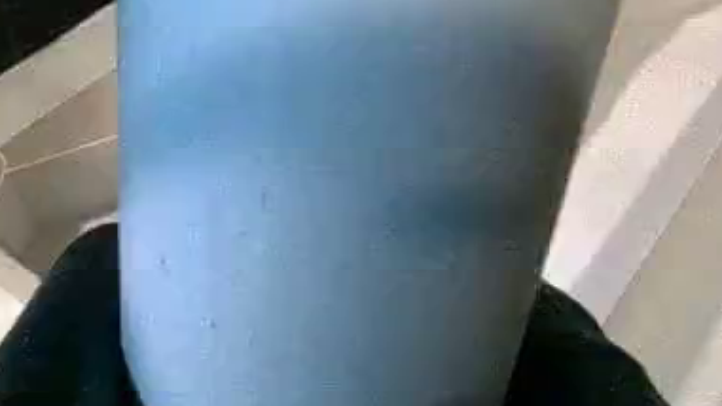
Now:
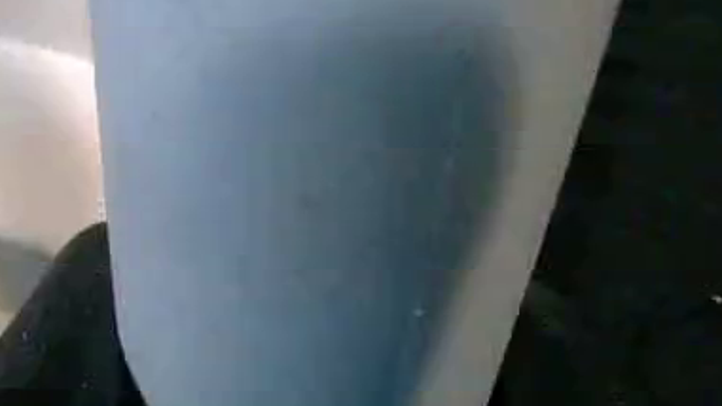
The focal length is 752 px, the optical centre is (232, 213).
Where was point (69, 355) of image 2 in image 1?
on the gripper
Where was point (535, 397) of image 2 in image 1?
on the gripper
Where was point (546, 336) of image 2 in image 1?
on the gripper
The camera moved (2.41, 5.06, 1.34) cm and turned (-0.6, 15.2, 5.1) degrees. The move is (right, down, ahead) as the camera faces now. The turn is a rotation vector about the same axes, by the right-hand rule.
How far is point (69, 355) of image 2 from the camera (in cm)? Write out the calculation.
Same point in image 1: it moves with the camera, so can't triangulate
Depth ≈ 6.8 cm
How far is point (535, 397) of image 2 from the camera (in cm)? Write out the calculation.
Same point in image 1: it moves with the camera, so can't triangulate
Depth ≈ 6.8 cm
